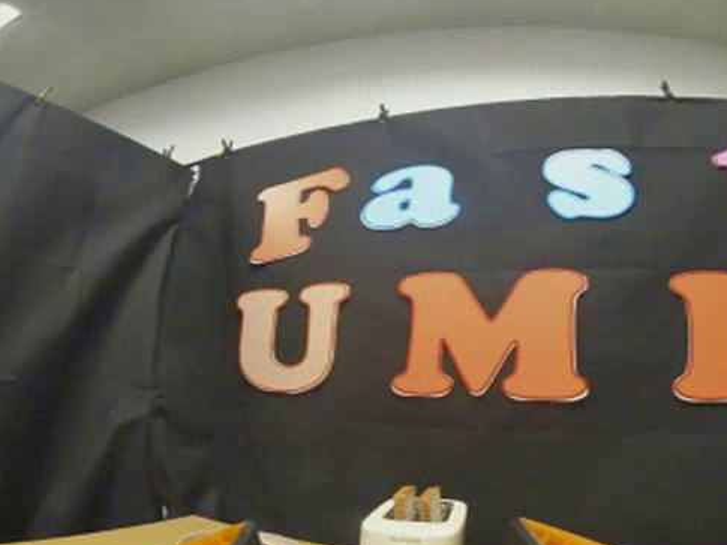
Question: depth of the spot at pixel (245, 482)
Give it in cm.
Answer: About 95.3 centimetres.

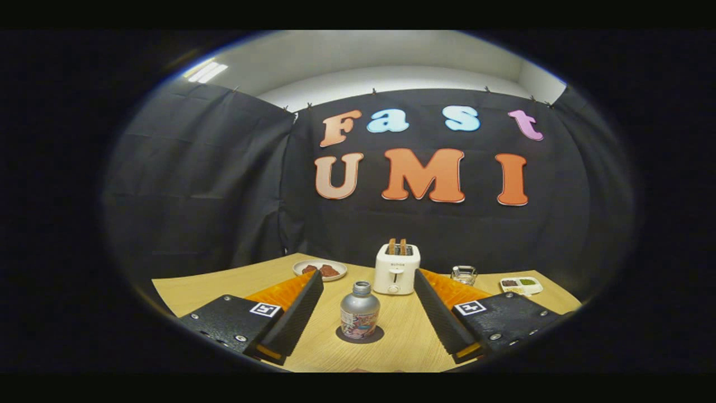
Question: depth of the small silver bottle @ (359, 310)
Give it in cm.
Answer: About 24.4 centimetres.

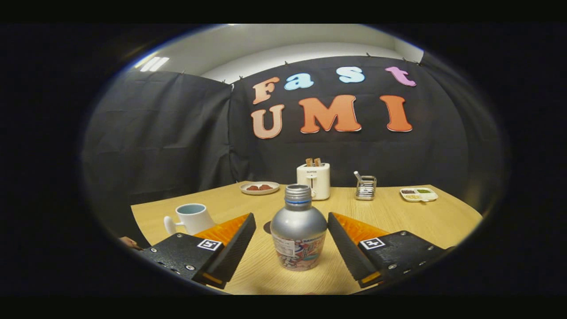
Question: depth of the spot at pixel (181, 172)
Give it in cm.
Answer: About 77.0 centimetres.

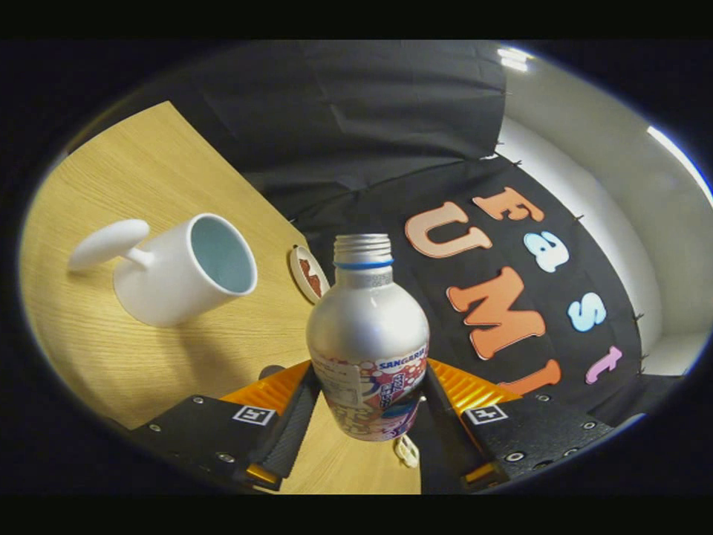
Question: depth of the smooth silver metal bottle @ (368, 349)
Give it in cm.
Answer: About 9.9 centimetres.

